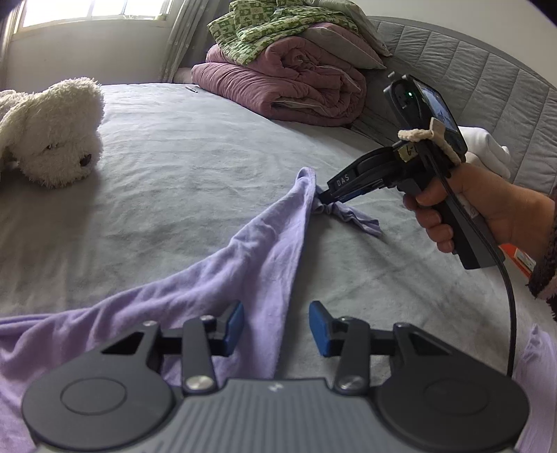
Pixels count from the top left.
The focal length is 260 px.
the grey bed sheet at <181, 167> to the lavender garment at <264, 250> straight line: 18.4 cm.
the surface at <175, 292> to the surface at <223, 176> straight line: 20.3 cm.
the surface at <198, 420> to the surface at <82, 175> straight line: 30.0 cm.
